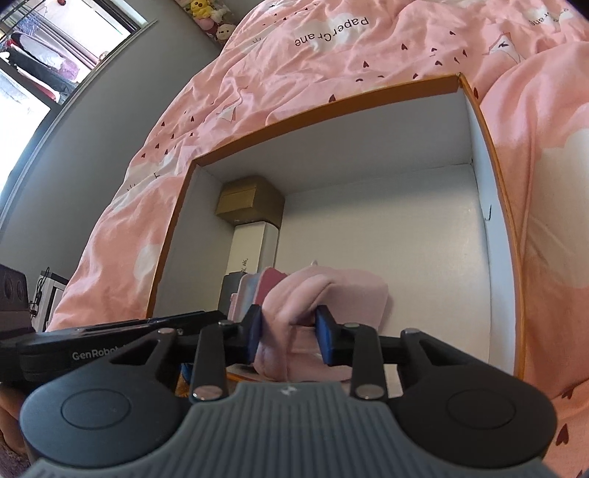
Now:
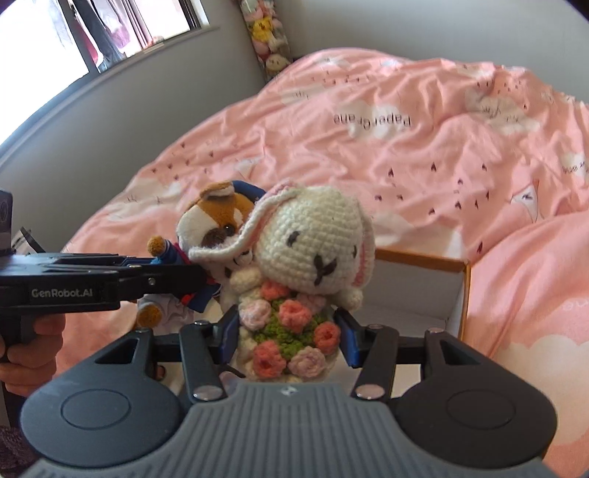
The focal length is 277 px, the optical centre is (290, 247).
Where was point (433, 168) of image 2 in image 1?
[404, 47]
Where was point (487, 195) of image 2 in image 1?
[464, 53]
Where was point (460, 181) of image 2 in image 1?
[434, 49]
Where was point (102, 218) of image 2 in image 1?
[108, 214]
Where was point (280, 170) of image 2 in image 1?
[260, 101]
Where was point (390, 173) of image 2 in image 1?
[365, 65]
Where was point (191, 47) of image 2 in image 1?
[137, 49]
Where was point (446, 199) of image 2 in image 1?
[425, 64]
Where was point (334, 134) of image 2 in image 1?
[300, 55]
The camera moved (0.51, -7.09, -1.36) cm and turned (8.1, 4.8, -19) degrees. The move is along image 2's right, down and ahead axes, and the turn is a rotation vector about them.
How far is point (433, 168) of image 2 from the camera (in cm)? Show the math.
In image 1: (404, 47)
Lens distortion: too large to triangulate
Depth ≈ 40.7 cm
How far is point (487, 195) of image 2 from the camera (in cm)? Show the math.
In image 1: (464, 53)
Lens distortion: too large to triangulate
Depth ≈ 33.5 cm
